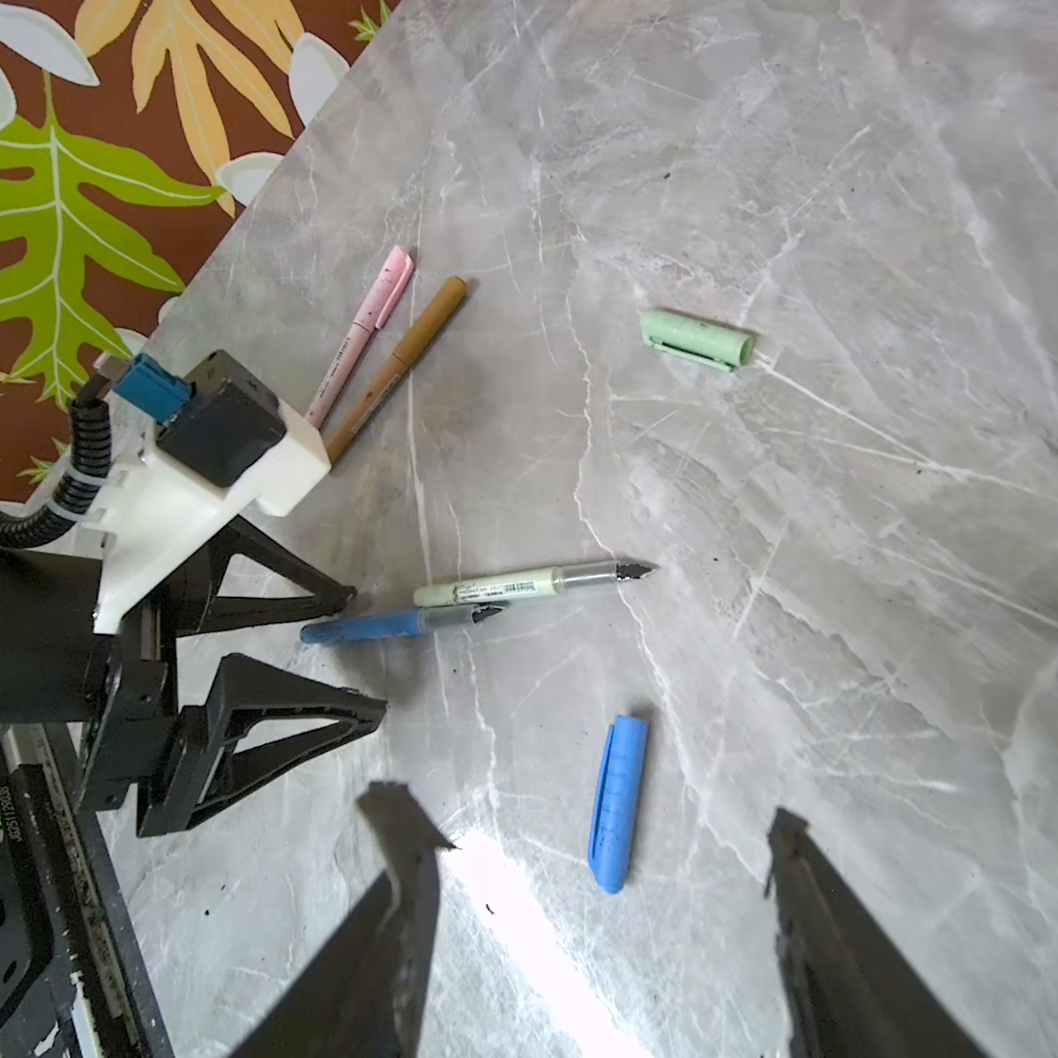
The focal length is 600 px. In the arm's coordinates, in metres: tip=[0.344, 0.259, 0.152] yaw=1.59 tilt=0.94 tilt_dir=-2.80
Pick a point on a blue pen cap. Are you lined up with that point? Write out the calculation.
Blue pen cap: at (627, 740)
Spot straight below the gripper: (747, 828)
Error right in the picture: about -0.040 m
Error up in the picture: about 0.029 m
Picture right, in the arm's axes = (cos(yaw), sin(yaw)) = (cos(1.59), sin(1.59)) = (-0.019, 1.000)
Picture up, in the arm's axes = (-sin(yaw), cos(yaw)) = (-1.000, -0.019)
Move = error right * picture right + error up * picture up = -0.040 * (-0.019, 1.000) + 0.029 * (-1.000, -0.019) = (-0.028, -0.041) m
New position = tip + move = (0.344, 0.259) + (-0.028, -0.041) = (0.316, 0.218) m
Distance to move = sqrt((-0.028)^2 + (-0.041)^2) = 0.050 m
Lined up (within 0.02 m)? 0.050 >= 0.02, so no
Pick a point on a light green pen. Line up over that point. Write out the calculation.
Light green pen: at (544, 582)
Spot straight below the gripper: (747, 828)
Error right in the picture: about -0.079 m
Error up in the picture: about 0.094 m
Picture right, in the arm's axes = (cos(yaw), sin(yaw)) = (cos(1.59), sin(1.59)) = (-0.019, 1.000)
Picture up, in the arm's axes = (-sin(yaw), cos(yaw)) = (-1.000, -0.019)
Move = error right * picture right + error up * picture up = -0.079 * (-0.019, 1.000) + 0.094 * (-1.000, -0.019) = (-0.092, -0.081) m
New position = tip + move = (0.344, 0.259) + (-0.092, -0.081) = (0.252, 0.178) m
Distance to move = sqrt((-0.092)^2 + (-0.081)^2) = 0.123 m
Already lined up (within 0.02 m)? 0.123 >= 0.02, so no
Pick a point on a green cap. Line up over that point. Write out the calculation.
Green cap: at (720, 346)
Spot straight below the gripper: (747, 828)
Error right in the picture: about 0.010 m (measured in the arm's xy plane; from this camera angle, the point appears left of the landing spot)
Error up in the picture: about 0.187 m
Picture right, in the arm's axes = (cos(yaw), sin(yaw)) = (cos(1.59), sin(1.59)) = (-0.019, 1.000)
Picture up, in the arm's axes = (-sin(yaw), cos(yaw)) = (-1.000, -0.019)
Move = error right * picture right + error up * picture up = 0.010 * (-0.019, 1.000) + 0.187 * (-1.000, -0.019) = (-0.187, 0.006) m
New position = tip + move = (0.344, 0.259) + (-0.187, 0.006) = (0.157, 0.265) m
Distance to move = sqrt((-0.187)^2 + 0.006^2) = 0.187 m
Already lined up (within 0.02 m)? 0.187 >= 0.02, so no
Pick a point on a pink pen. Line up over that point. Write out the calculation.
Pink pen: at (398, 270)
Spot straight below the gripper: (747, 828)
Error right in the picture: about -0.192 m
Error up in the picture: about 0.308 m
Picture right, in the arm's axes = (cos(yaw), sin(yaw)) = (cos(1.59), sin(1.59)) = (-0.019, 1.000)
Picture up, in the arm's axes = (-sin(yaw), cos(yaw)) = (-1.000, -0.019)
Move = error right * picture right + error up * picture up = -0.192 * (-0.019, 1.000) + 0.308 * (-1.000, -0.019) = (-0.304, -0.198) m
New position = tip + move = (0.344, 0.259) + (-0.304, -0.198) = (0.040, 0.061) m
Distance to move = sqrt((-0.304)^2 + (-0.198)^2) = 0.363 m
Already lined up (within 0.02 m)? 0.363 >= 0.02, so no
